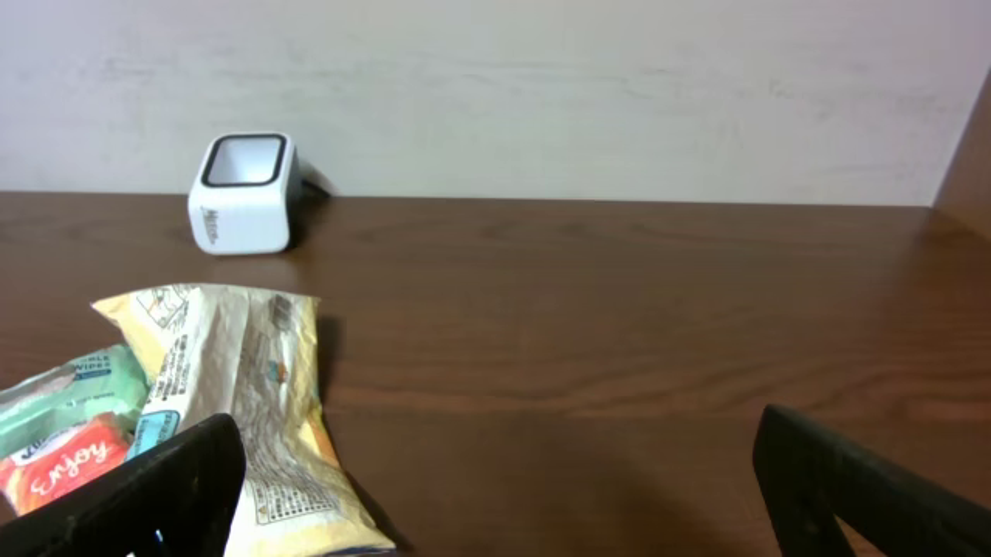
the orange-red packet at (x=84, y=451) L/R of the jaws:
left
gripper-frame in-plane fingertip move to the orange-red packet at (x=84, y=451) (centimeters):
left 19, then down 10
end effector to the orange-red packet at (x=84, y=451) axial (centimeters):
11
